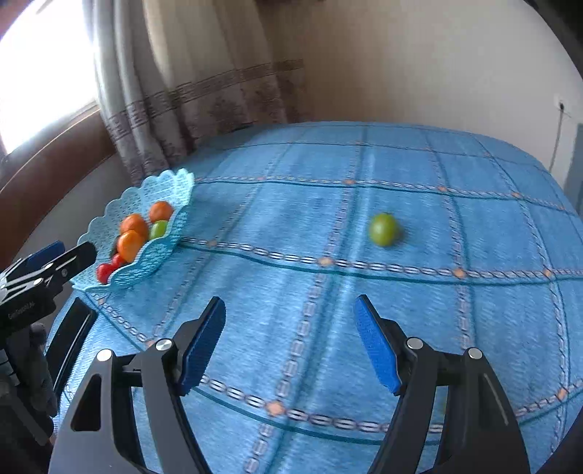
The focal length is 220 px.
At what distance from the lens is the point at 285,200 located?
271mm

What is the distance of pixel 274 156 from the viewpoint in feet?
1.178

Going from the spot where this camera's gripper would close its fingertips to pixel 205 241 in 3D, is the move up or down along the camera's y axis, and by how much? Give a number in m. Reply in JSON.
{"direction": "up", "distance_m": 0.036}

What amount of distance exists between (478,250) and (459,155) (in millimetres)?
218

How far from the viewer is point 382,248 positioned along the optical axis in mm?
194

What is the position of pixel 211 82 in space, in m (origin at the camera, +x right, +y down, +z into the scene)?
(-0.215, -0.437, 0.480)

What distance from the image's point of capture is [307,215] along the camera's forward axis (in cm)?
24.7

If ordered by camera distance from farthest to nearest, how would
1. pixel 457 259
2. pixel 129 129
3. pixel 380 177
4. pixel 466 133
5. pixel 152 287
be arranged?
pixel 466 133 > pixel 129 129 > pixel 380 177 > pixel 152 287 > pixel 457 259

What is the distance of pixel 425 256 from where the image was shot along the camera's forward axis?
0.580ft

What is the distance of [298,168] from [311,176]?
0.104 feet

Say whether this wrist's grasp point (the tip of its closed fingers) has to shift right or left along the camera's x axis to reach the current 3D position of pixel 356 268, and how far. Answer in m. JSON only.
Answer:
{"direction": "right", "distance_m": 0.056}

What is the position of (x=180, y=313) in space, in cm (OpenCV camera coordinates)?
(-10.1, 6.7, 18.2)

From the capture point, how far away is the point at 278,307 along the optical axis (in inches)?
6.89

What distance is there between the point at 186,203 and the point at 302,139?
0.893 feet

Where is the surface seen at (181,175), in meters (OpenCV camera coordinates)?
(-0.152, -0.092, 0.280)

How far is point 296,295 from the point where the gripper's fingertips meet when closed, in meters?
0.052

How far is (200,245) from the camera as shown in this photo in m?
0.243

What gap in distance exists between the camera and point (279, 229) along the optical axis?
0.779 feet

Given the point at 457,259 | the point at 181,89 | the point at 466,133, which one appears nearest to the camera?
the point at 457,259

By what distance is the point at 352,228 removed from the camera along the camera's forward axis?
22.0 cm

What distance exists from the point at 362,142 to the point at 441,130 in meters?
0.215

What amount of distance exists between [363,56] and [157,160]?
0.975 metres

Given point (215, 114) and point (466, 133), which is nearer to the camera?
point (466, 133)

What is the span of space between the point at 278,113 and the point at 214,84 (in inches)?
12.03

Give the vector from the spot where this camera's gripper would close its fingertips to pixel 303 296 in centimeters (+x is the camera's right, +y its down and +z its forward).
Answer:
(1.0, 0.8, 4.8)

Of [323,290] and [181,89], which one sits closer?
[323,290]

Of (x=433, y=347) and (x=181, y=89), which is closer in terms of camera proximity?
(x=433, y=347)
